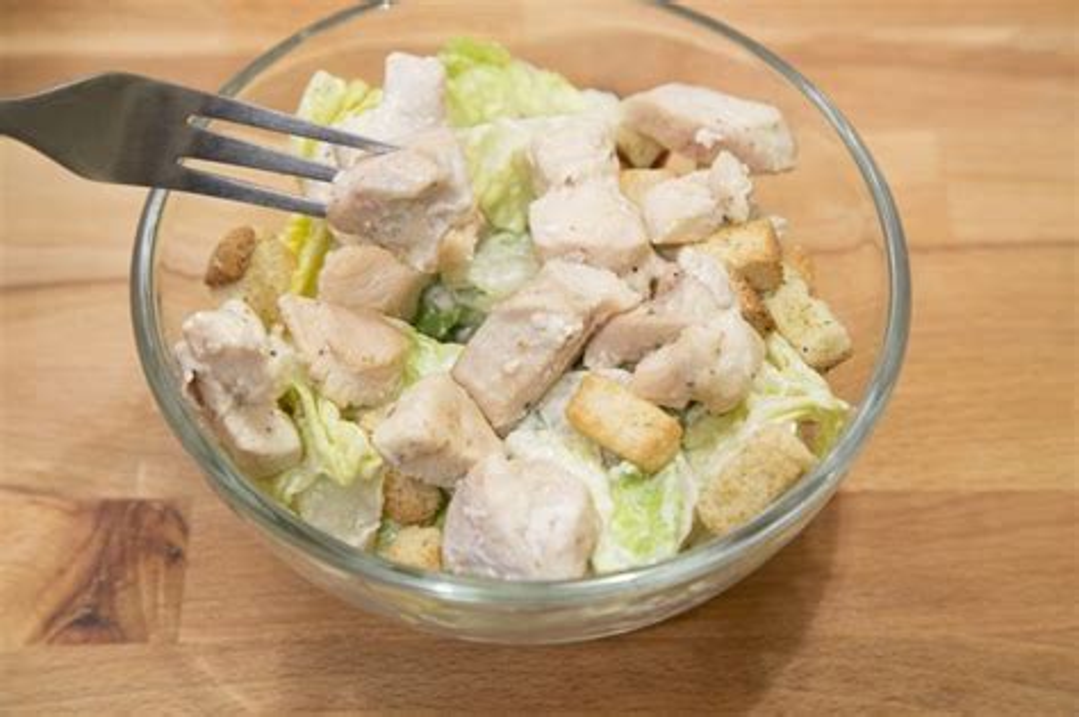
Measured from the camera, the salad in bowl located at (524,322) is 41.1cm away.
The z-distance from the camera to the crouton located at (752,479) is 39.6cm.
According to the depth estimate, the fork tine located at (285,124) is 41.0cm from the camera.
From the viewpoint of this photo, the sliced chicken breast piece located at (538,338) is 41.0cm away.
